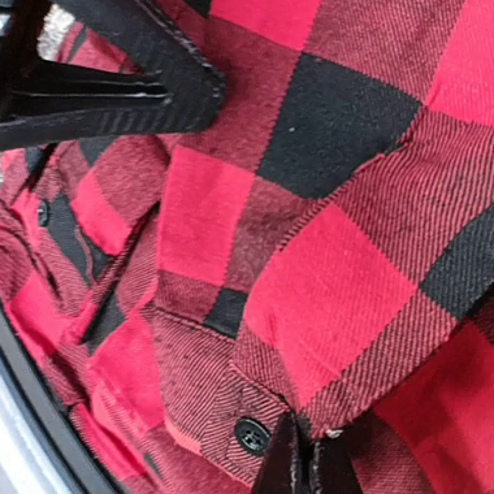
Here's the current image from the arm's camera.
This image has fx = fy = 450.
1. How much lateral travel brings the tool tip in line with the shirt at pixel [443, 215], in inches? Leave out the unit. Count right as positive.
1.1
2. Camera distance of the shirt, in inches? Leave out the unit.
3.5
